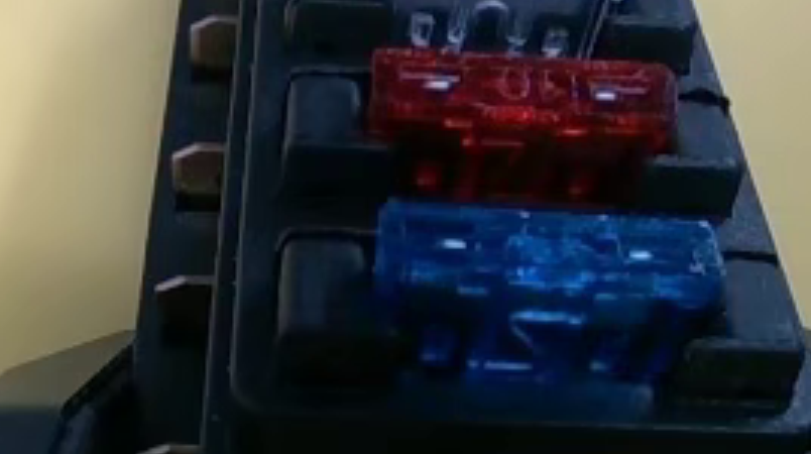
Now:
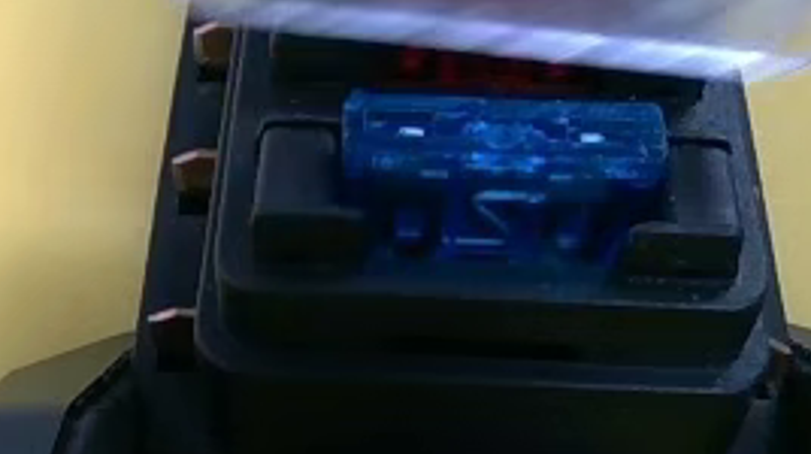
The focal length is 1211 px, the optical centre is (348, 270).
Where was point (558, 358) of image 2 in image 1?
moved
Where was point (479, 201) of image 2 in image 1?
moved
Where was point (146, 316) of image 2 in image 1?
on the gripper
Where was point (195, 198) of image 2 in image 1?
on the gripper
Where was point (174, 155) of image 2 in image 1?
on the gripper
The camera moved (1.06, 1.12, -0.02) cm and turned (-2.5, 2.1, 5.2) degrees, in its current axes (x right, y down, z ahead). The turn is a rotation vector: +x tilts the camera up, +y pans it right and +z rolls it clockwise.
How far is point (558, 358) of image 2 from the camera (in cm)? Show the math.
Same point in image 1: it moved, so can't triangulate
Estimated depth ≈ 8.2 cm
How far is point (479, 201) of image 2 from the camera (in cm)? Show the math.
Same point in image 1: it moved, so can't triangulate
Estimated depth ≈ 7.7 cm
